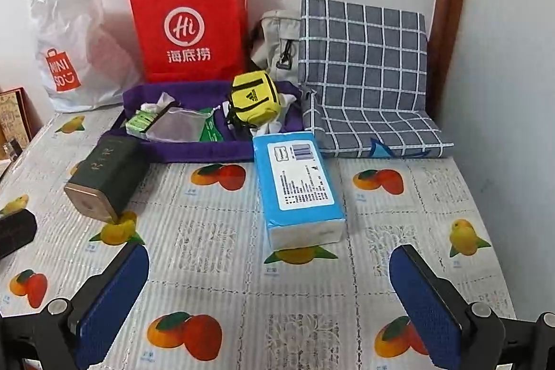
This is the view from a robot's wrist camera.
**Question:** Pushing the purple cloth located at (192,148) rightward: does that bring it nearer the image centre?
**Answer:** Yes

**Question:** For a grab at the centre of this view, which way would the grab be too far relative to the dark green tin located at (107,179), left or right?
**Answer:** Right

